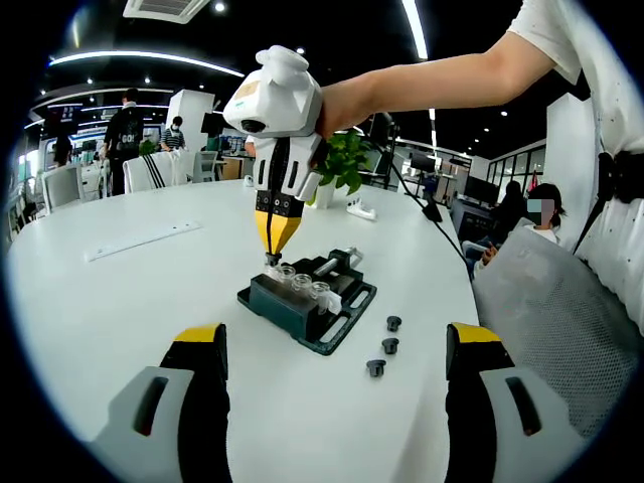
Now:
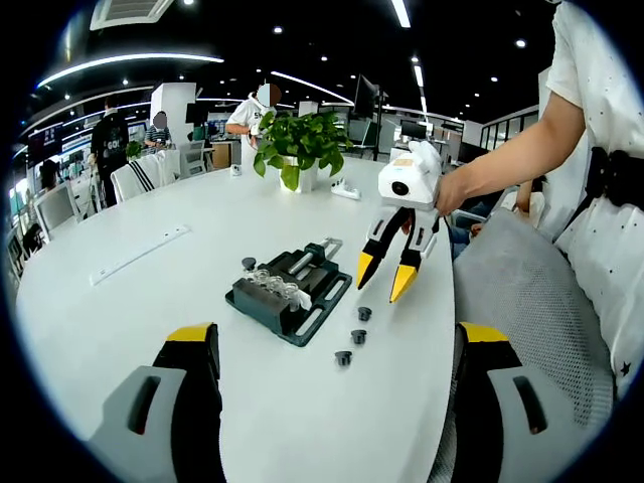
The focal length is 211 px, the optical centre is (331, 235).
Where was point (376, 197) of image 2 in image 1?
[392, 220]
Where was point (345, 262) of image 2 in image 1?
[368, 274]
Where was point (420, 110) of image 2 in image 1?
[429, 144]
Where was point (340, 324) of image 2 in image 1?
[369, 333]
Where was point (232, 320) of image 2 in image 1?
[245, 320]
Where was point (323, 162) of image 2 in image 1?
[341, 180]
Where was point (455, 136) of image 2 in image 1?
[462, 171]
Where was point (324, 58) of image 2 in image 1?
hidden
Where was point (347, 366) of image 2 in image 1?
[380, 376]
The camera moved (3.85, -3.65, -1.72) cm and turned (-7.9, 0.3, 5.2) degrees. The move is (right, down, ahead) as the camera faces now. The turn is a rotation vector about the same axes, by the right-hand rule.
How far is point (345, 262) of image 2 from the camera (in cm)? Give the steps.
Same point in image 1: (368, 274)
Lens distortion: small
Without the rotation = (368, 274) rotated by (7.9, -0.3, -5.2) degrees = (368, 241)
Shift in x = 368 - 345 = 23 px
Pixels from centre = 368 - 331 = 37 px
Depth = (focal length * move right - pixels from centre * move ahead) / shift = (211 * 3.85 - 37 * (-1.72)) / 23 = (812.35 - (-63.64)) / 23 = 875.99 / 23 = 38.1 cm
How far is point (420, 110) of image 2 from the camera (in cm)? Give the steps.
Same point in image 1: (429, 144)
Lens distortion: too large to triangulate
Depth ≈ 473.4 cm
